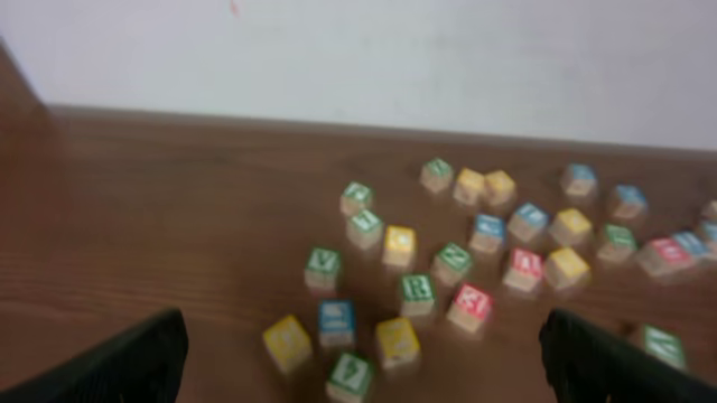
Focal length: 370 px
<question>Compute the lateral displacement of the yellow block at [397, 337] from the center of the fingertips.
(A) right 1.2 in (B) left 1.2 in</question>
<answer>(A) right 1.2 in</answer>
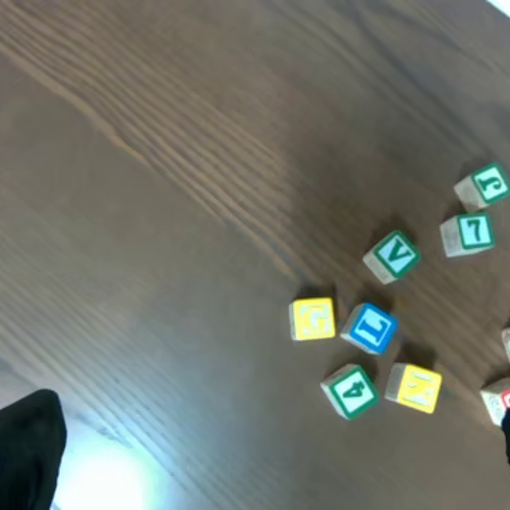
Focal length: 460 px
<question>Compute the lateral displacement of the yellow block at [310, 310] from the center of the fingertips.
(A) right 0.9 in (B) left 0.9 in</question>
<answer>(A) right 0.9 in</answer>
